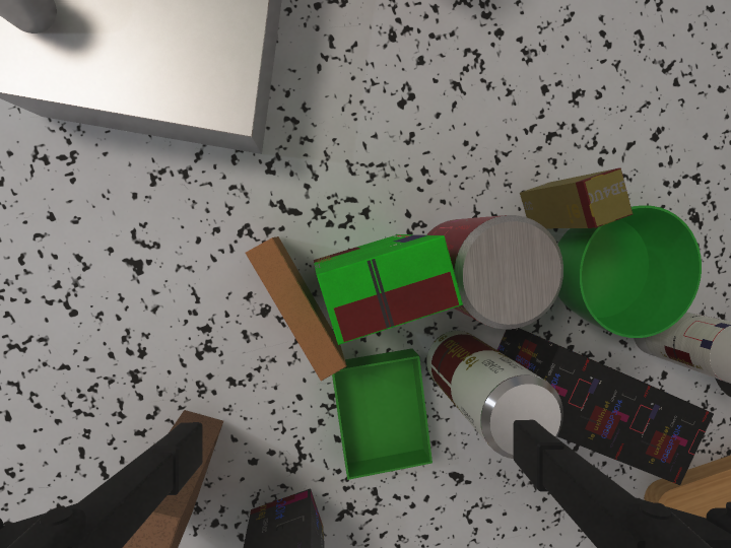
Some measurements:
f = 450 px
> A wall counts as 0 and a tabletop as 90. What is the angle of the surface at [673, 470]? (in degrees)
90
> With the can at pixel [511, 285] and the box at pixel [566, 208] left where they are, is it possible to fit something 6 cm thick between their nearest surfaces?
no
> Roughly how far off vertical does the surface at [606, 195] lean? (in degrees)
90
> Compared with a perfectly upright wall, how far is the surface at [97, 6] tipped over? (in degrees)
90
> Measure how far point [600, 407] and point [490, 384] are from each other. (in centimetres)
12
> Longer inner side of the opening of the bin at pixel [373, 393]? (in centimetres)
9
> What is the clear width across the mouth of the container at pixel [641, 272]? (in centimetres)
10
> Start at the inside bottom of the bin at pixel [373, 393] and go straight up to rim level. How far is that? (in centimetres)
2
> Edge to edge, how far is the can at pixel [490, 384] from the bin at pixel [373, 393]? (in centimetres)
1
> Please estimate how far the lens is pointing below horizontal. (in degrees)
81
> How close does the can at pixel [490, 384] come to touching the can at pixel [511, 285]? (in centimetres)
2
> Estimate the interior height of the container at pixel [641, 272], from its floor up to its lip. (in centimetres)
5
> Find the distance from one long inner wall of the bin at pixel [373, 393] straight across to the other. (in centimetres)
7
